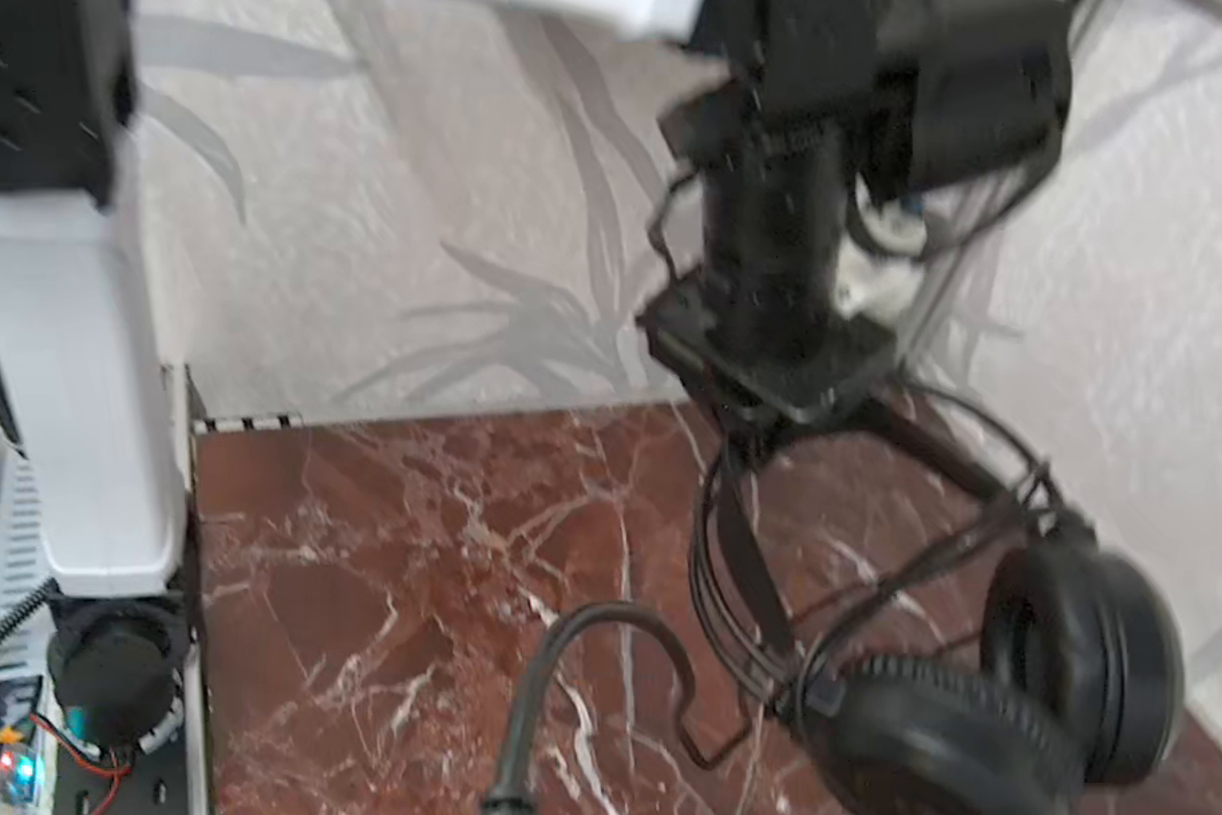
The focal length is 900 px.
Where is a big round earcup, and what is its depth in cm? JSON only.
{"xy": [1076, 617], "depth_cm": 38.5}
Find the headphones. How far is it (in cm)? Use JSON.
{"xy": [960, 756], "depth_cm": 36.6}
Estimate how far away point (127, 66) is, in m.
0.283
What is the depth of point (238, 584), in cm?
63.2
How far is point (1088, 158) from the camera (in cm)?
77.1
